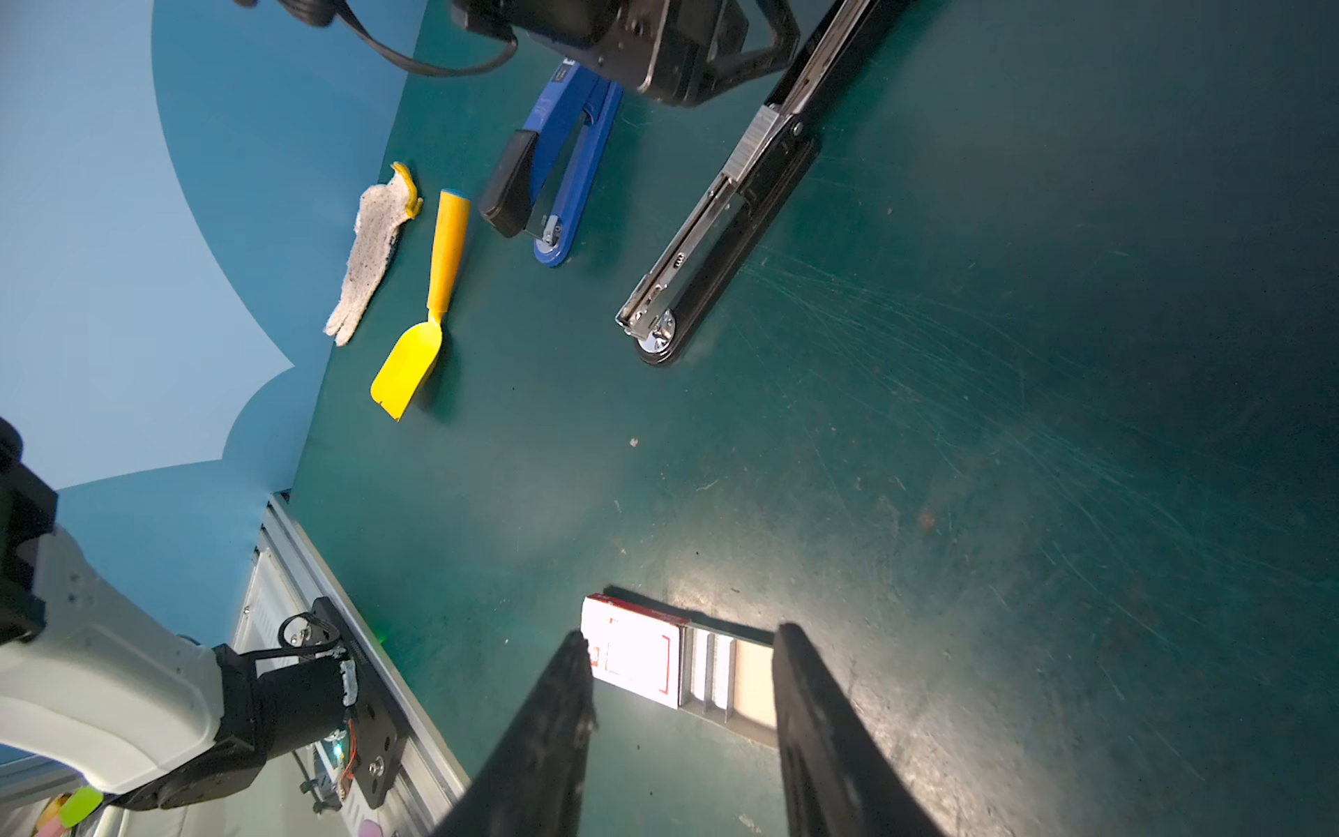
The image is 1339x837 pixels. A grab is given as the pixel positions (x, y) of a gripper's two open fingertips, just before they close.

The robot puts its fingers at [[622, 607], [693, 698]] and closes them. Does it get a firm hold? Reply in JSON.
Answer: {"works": false, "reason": "too_narrow"}

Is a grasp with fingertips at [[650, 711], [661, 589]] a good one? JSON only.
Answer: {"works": true}

